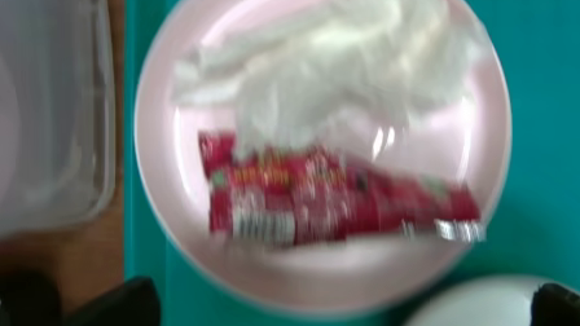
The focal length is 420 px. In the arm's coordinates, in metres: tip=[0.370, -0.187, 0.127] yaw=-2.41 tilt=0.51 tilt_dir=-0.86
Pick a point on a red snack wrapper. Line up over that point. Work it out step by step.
Red snack wrapper: at (304, 197)
Where the gripper would land: (343, 233)
Error right in the picture ≈ -0.019 m
Error up in the picture ≈ 0.017 m
Picture right, in the arm's axes = (cos(yaw), sin(yaw)) = (cos(-2.41), sin(-2.41)) = (-0.744, -0.668)
Picture up, in the arm's axes = (-sin(yaw), cos(yaw)) = (0.668, -0.744)
Move = error right × picture right + error up × picture up = -0.019 × (-0.744, -0.668) + 0.017 × (0.668, -0.744) = (0.025, 0.000) m
New position = tip + move = (0.370, -0.187) + (0.025, 0.000) = (0.395, -0.187) m
Length of the move = √(0.025² + 0.000²) = 0.025 m
Lined up already (within 0.02 m)? 0.025 ≥ 0.02, so no
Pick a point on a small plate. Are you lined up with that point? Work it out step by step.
Small plate: at (345, 278)
Where the gripper would land: (343, 233)
Error right in the picture ≈ 0.001 m
Error up in the picture ≈ -0.025 m
Picture right, in the arm's axes = (cos(yaw), sin(yaw)) = (cos(-2.41), sin(-2.41)) = (-0.744, -0.668)
Picture up, in the arm's axes = (-sin(yaw), cos(yaw)) = (0.668, -0.744)
Move = error right × picture right + error up × picture up = 0.001 × (-0.744, -0.668) + (-0.025) × (0.668, -0.744) = (-0.017, 0.018) m
New position = tip + move = (0.370, -0.187) + (-0.017, 0.018) = (0.353, -0.169) m
Length of the move = √((-0.017)² + 0.018²) = 0.025 m
Lined up (within 0.02 m)? 0.025 ≥ 0.02, so no
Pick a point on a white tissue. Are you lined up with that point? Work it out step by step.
White tissue: at (370, 53)
Where the gripper would land: (343, 233)
Error right in the picture ≈ 0.013 m
Error up in the picture ≈ 0.093 m
Picture right, in the arm's axes = (cos(yaw), sin(yaw)) = (cos(-2.41), sin(-2.41)) = (-0.744, -0.668)
Picture up, in the arm's axes = (-sin(yaw), cos(yaw)) = (0.668, -0.744)
Move = error right × picture right + error up × picture up = 0.013 × (-0.744, -0.668) + 0.093 × (0.668, -0.744) = (0.052, -0.078) m
New position = tip + move = (0.370, -0.187) + (0.052, -0.078) = (0.422, -0.265) m
Length of the move = √(0.052² + (-0.078)²) = 0.094 m
Lined up (within 0.02 m)? 0.094 ≥ 0.02, so no
